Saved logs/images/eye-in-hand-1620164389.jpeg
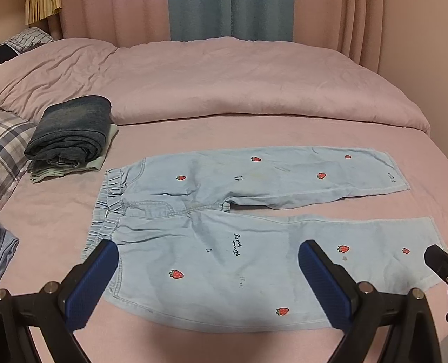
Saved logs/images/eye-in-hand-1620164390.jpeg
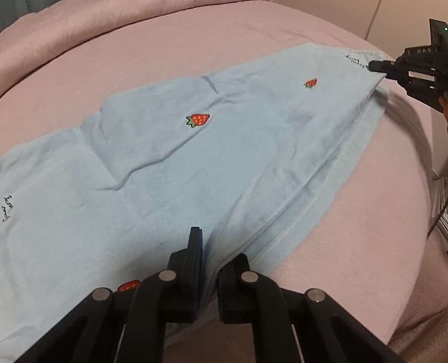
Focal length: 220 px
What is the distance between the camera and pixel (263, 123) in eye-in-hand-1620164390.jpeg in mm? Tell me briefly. Around 163 millimeters.
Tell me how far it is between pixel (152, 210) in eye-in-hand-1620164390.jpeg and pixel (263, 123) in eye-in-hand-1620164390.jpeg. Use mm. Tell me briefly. About 105 millimeters, straight-line.
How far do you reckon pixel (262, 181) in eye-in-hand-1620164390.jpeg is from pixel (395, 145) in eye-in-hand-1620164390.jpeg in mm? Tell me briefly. roughly 186 millimeters
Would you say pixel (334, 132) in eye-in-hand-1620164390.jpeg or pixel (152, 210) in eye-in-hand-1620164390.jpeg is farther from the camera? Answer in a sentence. Pixel (334, 132) in eye-in-hand-1620164390.jpeg sits farther back.
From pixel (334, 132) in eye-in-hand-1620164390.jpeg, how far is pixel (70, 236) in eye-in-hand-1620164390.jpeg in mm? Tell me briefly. Approximately 206 millimeters.
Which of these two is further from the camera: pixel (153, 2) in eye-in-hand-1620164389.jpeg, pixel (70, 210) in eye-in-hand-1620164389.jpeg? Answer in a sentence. Pixel (153, 2) in eye-in-hand-1620164389.jpeg is more distant.
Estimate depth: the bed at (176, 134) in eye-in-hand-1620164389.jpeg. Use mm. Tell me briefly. Estimated at 434 millimeters.
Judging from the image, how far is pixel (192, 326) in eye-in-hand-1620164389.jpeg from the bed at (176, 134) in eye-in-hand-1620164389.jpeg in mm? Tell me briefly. Looks like 358 millimeters.
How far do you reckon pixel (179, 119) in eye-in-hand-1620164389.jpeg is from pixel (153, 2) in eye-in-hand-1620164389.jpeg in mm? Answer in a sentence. I'd say 806 millimeters.
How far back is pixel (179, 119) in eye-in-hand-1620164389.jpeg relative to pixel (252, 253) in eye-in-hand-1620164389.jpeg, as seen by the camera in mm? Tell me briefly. Roughly 232 millimeters.
